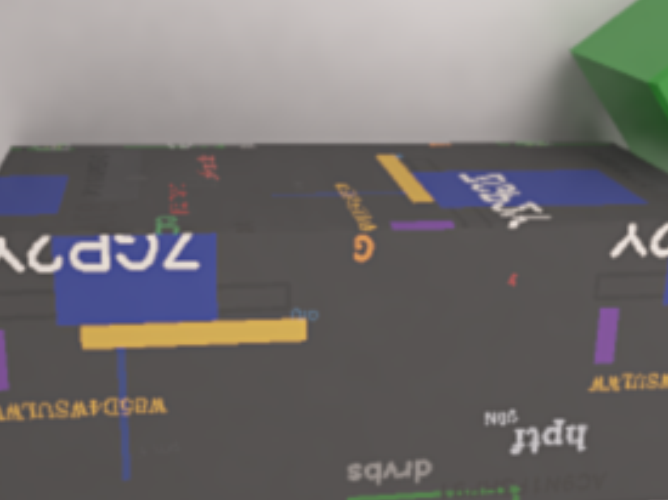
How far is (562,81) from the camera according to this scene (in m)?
0.294

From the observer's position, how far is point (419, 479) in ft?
0.779

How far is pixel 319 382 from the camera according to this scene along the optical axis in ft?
0.744

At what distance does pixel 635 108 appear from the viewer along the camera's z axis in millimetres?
267

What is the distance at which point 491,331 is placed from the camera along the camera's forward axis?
229 mm

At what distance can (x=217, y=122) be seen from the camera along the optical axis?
0.284m
